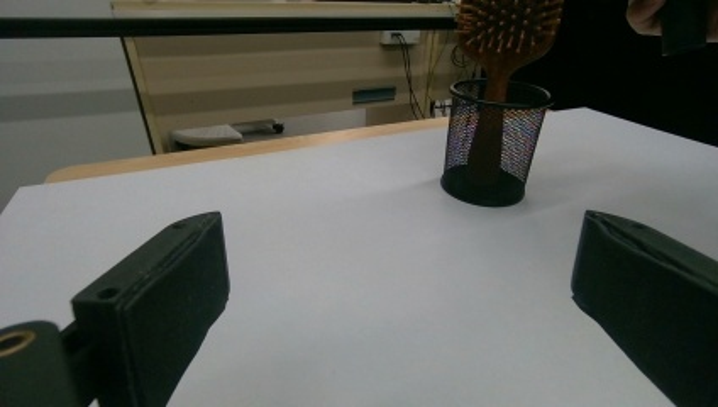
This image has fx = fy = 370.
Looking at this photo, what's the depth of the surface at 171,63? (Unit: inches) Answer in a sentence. It's about 49 in away.
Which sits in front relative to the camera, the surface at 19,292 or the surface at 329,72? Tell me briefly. The surface at 19,292, it seems.
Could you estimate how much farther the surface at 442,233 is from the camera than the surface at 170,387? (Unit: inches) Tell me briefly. 9 in farther.
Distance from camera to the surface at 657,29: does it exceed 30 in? No
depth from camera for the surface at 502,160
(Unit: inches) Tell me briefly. About 13 in.
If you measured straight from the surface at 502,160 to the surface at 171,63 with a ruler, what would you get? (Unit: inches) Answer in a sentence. My estimate is 50 in.
